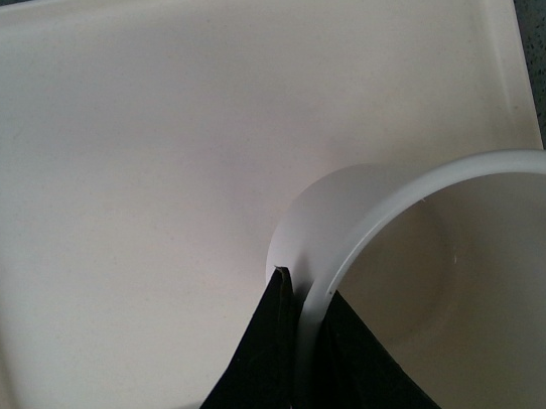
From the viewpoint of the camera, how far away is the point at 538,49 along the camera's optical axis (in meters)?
0.22

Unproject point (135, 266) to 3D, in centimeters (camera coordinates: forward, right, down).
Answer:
(19.7, -6.8, 3.1)

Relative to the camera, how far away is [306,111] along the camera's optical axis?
20.6 cm

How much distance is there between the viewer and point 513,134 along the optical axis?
0.725 feet

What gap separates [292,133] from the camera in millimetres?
205

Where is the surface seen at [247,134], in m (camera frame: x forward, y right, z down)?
(0.203, -0.013, -0.035)

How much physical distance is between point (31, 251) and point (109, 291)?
0.138 ft

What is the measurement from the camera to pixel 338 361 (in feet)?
0.23

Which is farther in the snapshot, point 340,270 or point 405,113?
point 405,113

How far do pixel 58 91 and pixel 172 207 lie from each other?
0.08 metres

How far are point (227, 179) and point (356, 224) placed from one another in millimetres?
133

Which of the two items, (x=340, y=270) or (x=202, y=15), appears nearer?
(x=340, y=270)

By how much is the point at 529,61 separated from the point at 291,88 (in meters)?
0.14

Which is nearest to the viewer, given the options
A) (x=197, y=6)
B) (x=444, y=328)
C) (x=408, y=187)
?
(x=408, y=187)

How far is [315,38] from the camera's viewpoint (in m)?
0.21

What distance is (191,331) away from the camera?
0.20m

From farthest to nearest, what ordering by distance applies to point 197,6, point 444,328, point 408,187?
point 197,6 > point 444,328 > point 408,187

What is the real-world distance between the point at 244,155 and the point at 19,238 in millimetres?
117

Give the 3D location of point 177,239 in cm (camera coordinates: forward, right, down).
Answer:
(19.9, -4.8, 1.7)

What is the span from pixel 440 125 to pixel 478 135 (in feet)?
0.07

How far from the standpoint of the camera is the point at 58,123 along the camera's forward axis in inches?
7.51

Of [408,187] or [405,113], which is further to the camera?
[405,113]

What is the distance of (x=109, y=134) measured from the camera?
19.4 cm
